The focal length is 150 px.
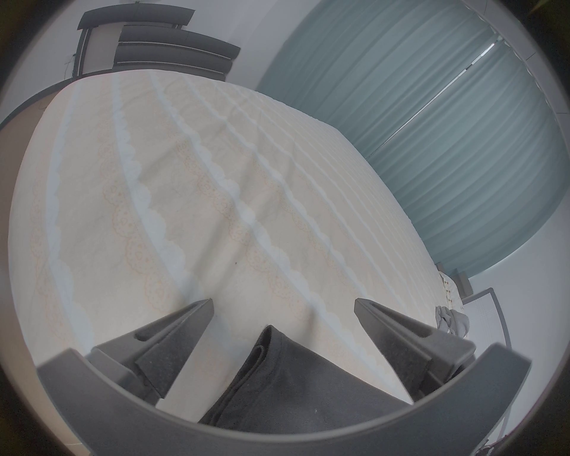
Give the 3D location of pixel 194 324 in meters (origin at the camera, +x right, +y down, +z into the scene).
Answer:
(-0.048, 0.052, 0.068)

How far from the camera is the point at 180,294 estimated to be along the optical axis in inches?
3.19

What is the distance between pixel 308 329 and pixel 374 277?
0.161 metres

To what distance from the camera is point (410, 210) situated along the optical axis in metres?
1.179

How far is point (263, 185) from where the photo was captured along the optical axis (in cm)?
17.6

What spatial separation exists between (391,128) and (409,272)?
4.333 ft

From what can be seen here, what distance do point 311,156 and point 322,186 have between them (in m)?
0.102

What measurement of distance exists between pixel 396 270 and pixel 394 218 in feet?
1.132

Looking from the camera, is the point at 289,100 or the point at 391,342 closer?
the point at 391,342

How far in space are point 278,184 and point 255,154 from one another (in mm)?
57

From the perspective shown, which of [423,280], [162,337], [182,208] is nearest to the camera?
[162,337]

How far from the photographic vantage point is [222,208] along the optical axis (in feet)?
0.427

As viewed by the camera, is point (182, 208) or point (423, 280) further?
point (423, 280)

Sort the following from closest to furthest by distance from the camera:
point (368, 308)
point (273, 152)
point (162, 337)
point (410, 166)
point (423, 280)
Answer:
point (162, 337)
point (368, 308)
point (273, 152)
point (423, 280)
point (410, 166)

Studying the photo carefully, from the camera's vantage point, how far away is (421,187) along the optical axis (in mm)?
1055

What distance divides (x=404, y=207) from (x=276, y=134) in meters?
1.466

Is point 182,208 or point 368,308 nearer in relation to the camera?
point 368,308

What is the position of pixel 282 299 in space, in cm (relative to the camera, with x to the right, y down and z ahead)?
(-0.1, 5.9, 12.1)

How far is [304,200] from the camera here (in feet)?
0.692

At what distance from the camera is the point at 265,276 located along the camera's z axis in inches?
4.85

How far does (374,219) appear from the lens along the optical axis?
0.357 meters

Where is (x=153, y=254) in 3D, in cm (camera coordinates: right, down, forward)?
(-8.6, 1.7, 8.2)

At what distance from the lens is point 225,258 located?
111mm
